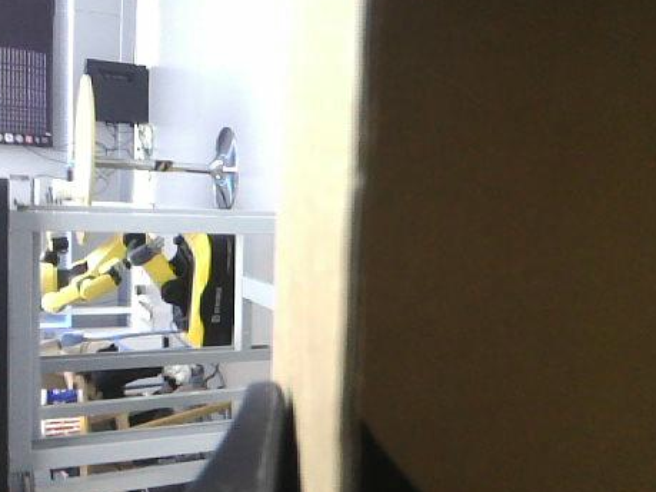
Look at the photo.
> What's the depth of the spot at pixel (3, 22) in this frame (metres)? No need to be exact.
3.88 metres
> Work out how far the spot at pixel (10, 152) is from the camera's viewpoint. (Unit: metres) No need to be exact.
3.97 metres
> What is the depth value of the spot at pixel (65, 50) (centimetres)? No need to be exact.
405 centimetres
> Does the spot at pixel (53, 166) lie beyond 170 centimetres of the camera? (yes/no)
Yes
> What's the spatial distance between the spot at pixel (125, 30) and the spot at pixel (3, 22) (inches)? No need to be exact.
26 inches
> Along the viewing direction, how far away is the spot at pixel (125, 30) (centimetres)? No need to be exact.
416 centimetres
